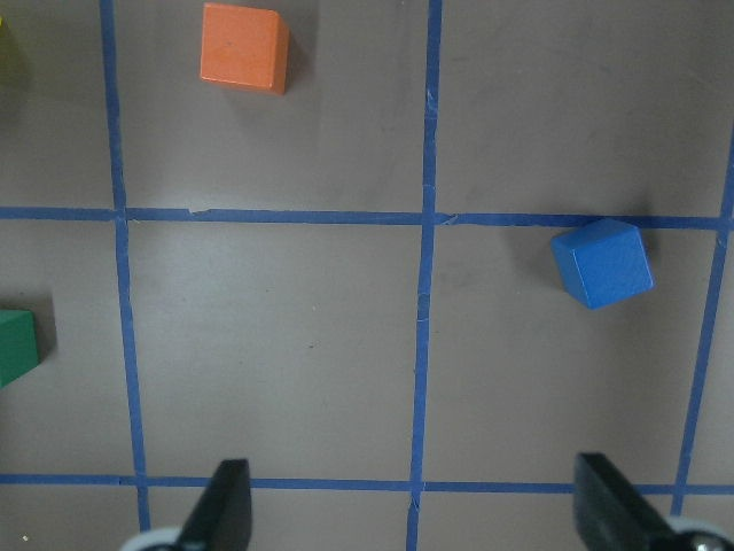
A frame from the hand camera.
* **the point at (533, 195) camera range:** 41.8 centimetres
* **viewer distance to the point at (415, 366):** 45.0 centimetres
* **Euclidean the point at (533, 195)–the point at (415, 366):** 16.9 centimetres
* **the point at (465, 47) → the point at (163, 21) length:** 22.4 centimetres
* **nearer of the point at (163, 21) and the point at (108, 370):** the point at (163, 21)
* **depth reading for the point at (465, 47):** 39.5 centimetres
